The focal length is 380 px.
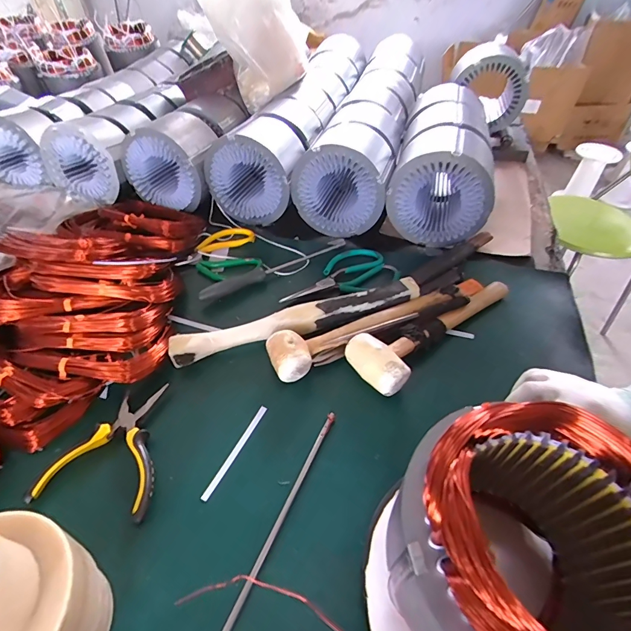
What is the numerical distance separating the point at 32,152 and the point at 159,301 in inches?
18.60

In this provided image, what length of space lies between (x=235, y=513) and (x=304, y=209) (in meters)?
0.486

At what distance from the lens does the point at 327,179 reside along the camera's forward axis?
24.23 inches

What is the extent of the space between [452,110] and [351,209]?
1.036ft

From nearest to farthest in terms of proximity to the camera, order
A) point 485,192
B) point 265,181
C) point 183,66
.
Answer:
point 485,192 → point 265,181 → point 183,66

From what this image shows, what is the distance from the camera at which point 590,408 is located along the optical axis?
365mm

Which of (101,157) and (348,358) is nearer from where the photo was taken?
(348,358)

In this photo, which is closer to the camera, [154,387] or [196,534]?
[196,534]

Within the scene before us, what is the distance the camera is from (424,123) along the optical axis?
0.819 m

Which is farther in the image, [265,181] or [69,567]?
[265,181]

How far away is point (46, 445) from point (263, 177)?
0.487m

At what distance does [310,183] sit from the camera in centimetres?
62.4

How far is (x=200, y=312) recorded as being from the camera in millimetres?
555

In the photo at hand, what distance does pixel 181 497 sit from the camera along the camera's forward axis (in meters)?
0.365

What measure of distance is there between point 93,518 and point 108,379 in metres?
0.141

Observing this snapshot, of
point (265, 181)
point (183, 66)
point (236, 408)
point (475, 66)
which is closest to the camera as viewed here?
point (236, 408)

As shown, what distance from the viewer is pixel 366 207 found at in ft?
2.064

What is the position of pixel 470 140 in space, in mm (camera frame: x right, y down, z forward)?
(254, -286, 618)

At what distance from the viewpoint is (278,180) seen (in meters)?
0.635

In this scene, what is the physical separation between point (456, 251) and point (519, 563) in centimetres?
42.0

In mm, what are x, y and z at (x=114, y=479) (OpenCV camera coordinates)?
(-199, 163, 374)

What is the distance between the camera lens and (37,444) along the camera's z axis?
0.405 meters

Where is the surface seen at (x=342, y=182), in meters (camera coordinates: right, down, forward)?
(0.044, -0.215, 0.610)
